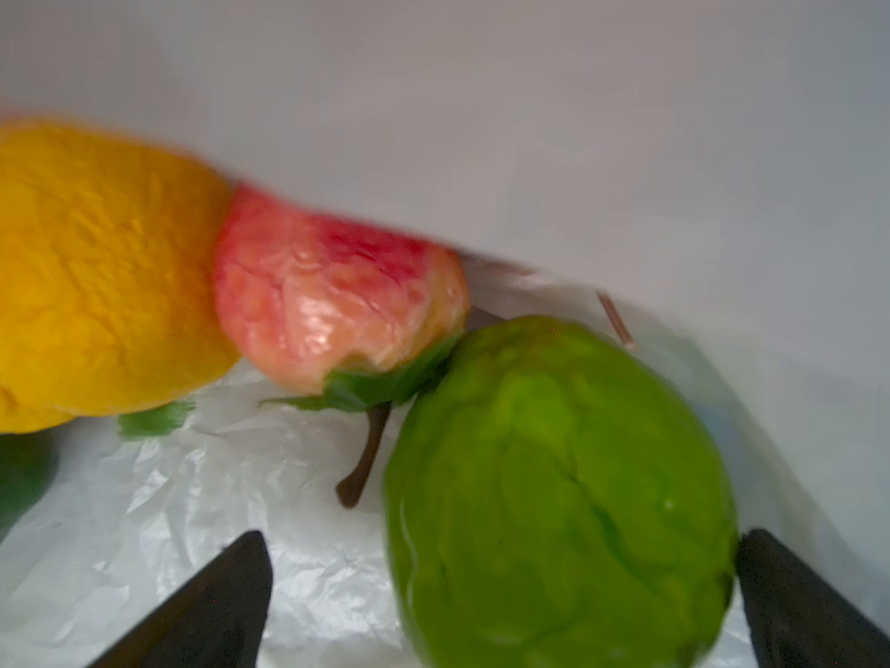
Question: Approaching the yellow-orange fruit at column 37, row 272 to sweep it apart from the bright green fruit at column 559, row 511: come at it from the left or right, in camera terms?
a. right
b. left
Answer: a. right

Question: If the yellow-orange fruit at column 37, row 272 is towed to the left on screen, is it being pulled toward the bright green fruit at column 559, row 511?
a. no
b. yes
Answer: a. no

